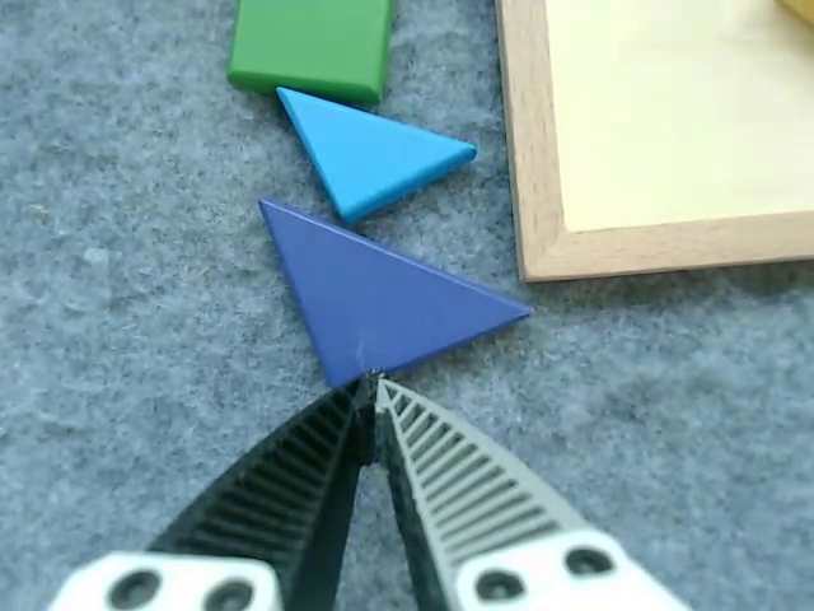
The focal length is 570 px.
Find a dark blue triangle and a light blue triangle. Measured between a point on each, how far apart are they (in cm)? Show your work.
Dark blue triangle: at (374, 298), depth ≈ 12.4 cm
Light blue triangle: at (369, 161), depth ≈ 12.7 cm
Gap in the image plane ≈ 3.0 cm
Depth gap = 12.7 - 12.4 = 0.3 cm
Distance = √(gap in the image plane² + depth gap²) = √(3.0² + 0.3²) = 3.0 cm
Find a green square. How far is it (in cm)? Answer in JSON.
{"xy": [313, 45], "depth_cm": 12.9}
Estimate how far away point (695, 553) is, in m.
0.125
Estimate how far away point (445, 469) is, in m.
0.095
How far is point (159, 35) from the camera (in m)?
0.139
